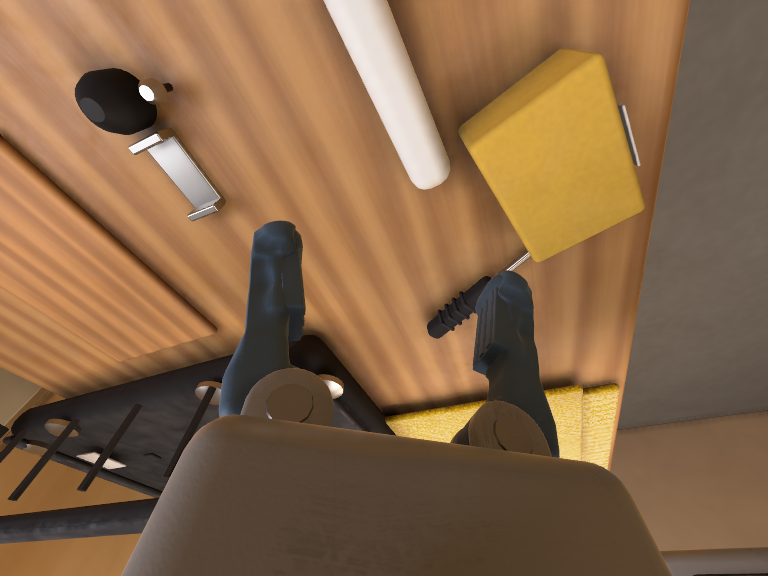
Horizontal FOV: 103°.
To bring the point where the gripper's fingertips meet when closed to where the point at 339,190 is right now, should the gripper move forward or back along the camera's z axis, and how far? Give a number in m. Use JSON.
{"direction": "forward", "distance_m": 0.179}

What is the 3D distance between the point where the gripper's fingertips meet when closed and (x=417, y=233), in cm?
21.6

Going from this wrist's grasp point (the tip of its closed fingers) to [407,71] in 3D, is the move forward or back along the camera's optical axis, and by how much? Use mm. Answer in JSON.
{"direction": "forward", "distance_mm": 89}

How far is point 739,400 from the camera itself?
6.003 feet

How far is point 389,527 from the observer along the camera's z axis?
3.9cm

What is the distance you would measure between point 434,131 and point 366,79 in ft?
0.202

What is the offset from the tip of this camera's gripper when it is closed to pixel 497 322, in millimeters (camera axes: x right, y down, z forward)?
(32, 19, -23)

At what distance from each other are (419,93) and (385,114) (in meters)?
0.028

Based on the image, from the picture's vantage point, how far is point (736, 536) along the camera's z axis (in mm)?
1591

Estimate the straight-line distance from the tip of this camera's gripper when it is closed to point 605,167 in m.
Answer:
0.202

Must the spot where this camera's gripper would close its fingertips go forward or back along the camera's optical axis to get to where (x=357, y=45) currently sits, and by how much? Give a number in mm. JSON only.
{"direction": "forward", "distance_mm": 78}

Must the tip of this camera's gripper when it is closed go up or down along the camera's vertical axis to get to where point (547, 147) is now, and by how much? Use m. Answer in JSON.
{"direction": "up", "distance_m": 0.091}

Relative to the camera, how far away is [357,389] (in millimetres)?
487

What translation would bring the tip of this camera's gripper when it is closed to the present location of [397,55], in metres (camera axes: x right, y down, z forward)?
(0.004, -0.148, 0.081)

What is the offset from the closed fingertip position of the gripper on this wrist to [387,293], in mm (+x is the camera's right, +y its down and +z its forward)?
(0, 15, 266)

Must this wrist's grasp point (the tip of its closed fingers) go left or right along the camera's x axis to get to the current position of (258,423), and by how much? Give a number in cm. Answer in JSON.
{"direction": "left", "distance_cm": 2.3}

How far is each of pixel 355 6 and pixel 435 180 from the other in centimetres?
12.4

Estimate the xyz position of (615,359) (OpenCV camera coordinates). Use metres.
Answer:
(0.351, 0.108, 0.462)

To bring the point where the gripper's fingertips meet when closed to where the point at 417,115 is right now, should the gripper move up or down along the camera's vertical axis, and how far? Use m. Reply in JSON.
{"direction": "up", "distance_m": 0.120}

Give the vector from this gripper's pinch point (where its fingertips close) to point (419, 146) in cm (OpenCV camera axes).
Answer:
(2.3, -10.3, 11.6)
